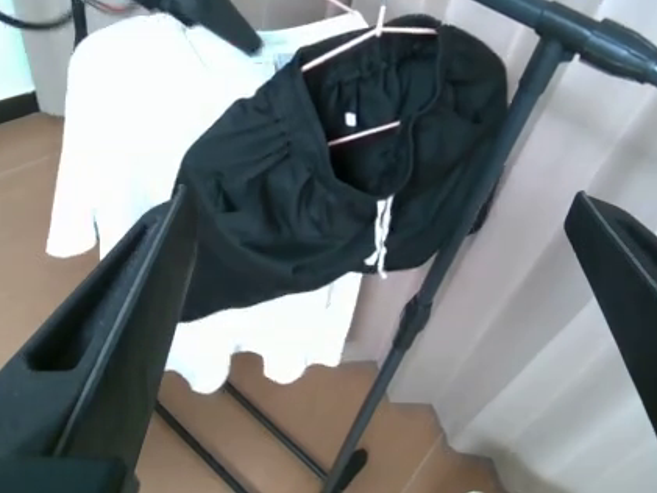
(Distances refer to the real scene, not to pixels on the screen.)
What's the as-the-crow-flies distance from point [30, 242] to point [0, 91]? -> roughly 0.62 meters
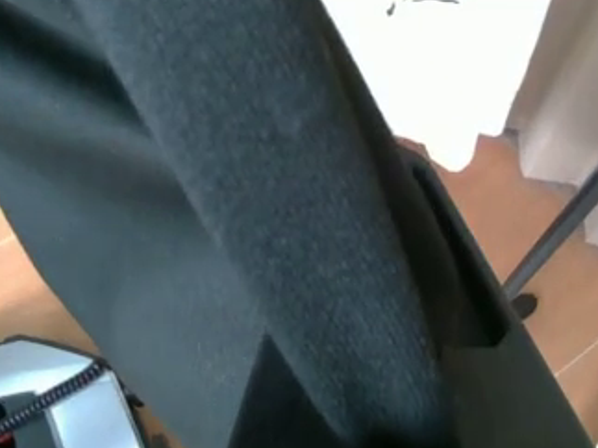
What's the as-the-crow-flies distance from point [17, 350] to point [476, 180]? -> roughly 0.94 meters
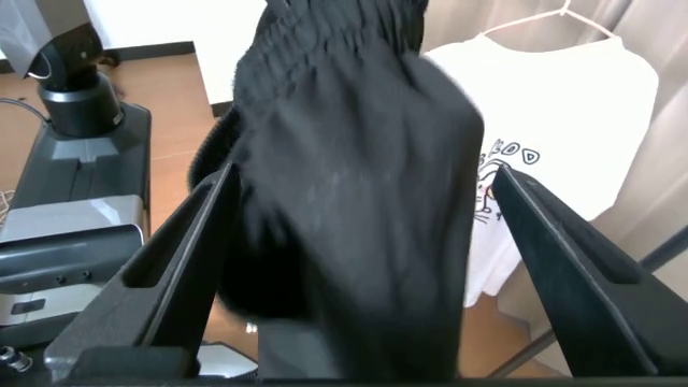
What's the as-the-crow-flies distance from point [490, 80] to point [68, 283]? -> roughly 0.66 meters
